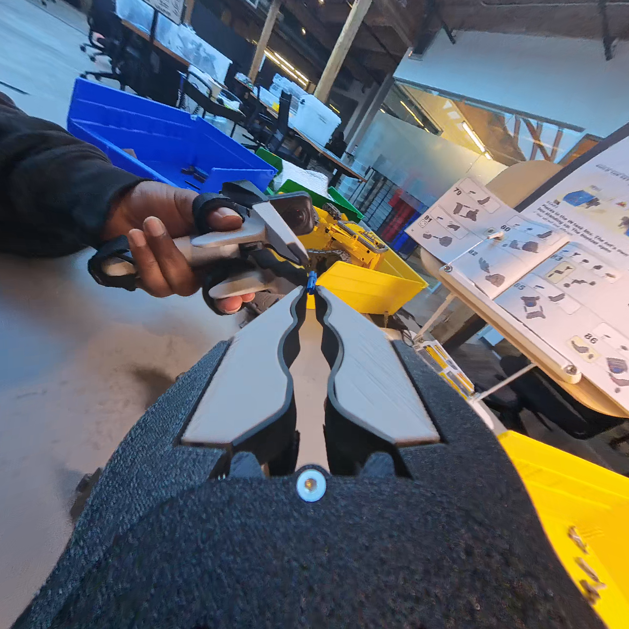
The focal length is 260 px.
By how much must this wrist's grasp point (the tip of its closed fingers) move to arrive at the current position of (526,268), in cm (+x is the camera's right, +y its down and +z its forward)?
(29.2, -4.9, 21.1)

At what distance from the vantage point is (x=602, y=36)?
104.03 inches

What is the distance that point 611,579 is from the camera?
1.060ft

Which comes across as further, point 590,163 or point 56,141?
point 590,163

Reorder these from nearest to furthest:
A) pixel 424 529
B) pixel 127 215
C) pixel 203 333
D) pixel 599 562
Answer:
pixel 424 529, pixel 127 215, pixel 203 333, pixel 599 562

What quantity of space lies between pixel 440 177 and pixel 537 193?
15.846ft

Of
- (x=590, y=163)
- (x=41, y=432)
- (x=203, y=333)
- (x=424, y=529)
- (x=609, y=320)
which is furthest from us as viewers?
(x=590, y=163)

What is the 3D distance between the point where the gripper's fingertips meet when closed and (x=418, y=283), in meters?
0.424

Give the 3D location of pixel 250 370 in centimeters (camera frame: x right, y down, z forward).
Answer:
(-2.0, 1.8, 8.2)

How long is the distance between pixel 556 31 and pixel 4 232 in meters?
5.529

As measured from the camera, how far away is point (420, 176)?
15.331 feet

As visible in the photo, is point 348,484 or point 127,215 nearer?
point 348,484

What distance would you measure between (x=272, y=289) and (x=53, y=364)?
0.166 metres

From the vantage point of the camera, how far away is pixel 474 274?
1.264 feet

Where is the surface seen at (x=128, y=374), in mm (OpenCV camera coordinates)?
(-149, 48, 211)

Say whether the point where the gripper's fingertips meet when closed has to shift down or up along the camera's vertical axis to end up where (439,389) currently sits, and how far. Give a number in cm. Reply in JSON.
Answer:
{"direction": "down", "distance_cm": 3.6}

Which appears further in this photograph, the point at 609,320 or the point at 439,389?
the point at 609,320

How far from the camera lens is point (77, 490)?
0.491 feet

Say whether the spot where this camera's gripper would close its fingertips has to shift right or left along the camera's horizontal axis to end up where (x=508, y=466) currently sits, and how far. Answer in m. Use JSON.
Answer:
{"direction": "right", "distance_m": 0.043}

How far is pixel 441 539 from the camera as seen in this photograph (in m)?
0.045

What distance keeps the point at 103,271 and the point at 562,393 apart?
97.81 inches

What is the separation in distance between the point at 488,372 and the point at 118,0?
422.5cm

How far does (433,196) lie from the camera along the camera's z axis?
445.7cm

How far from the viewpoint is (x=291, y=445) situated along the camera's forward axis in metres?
0.234

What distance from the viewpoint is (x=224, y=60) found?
2.195 m

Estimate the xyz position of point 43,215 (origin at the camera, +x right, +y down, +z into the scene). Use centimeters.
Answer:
(-21.4, -7.8, 20.8)

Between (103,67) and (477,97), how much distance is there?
16.665ft
